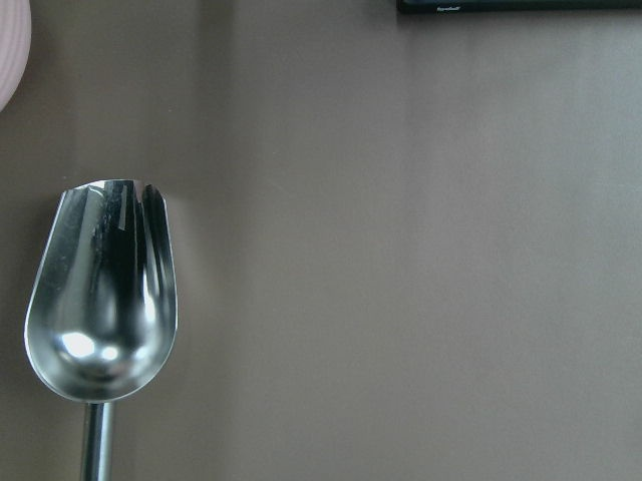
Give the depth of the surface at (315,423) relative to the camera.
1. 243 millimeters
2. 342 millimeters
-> 2.
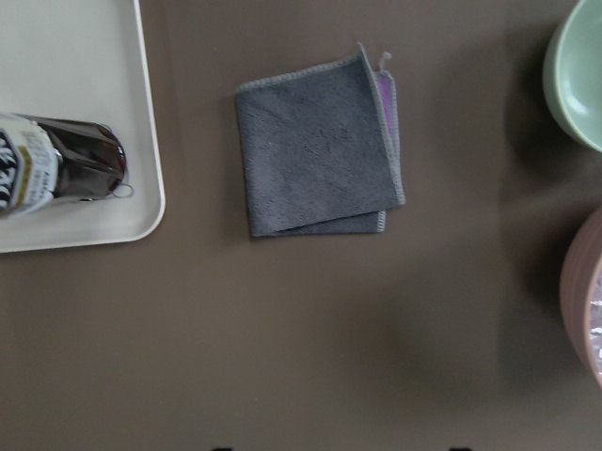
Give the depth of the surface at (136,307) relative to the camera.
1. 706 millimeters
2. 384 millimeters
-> 2.
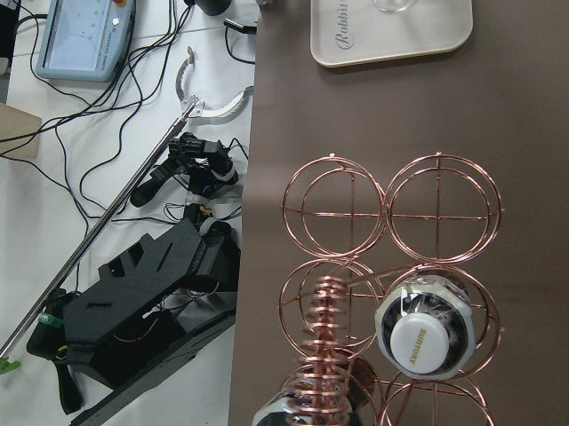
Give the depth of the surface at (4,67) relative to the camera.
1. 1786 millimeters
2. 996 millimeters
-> 2.
